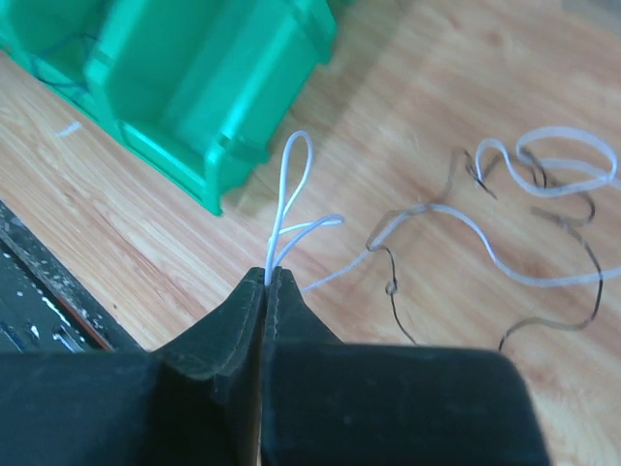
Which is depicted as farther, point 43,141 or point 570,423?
point 43,141

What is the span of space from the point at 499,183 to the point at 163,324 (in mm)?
295

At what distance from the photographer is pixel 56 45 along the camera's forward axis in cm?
36.3

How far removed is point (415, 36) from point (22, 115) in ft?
1.282

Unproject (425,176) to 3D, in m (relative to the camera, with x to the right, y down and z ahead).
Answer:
(0.082, -0.041, 0.306)

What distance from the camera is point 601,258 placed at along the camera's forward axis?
27.8cm

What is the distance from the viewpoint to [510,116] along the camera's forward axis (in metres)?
0.291

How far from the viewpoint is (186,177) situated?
1.021ft

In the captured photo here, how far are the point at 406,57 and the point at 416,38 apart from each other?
0.050 ft

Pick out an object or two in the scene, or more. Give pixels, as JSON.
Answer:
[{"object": "white cable", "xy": [565, 133]}, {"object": "black cable", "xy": [594, 254]}]

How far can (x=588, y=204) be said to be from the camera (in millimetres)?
280

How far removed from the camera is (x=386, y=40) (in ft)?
1.025

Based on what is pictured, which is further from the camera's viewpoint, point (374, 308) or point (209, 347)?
point (374, 308)

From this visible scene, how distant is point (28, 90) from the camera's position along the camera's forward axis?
1.337 feet

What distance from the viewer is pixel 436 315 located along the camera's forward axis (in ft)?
1.001

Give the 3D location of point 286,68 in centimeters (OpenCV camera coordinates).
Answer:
(-1.6, -10.9, 27.4)

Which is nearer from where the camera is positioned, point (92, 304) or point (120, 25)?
point (120, 25)

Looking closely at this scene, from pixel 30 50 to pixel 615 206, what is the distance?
467 millimetres
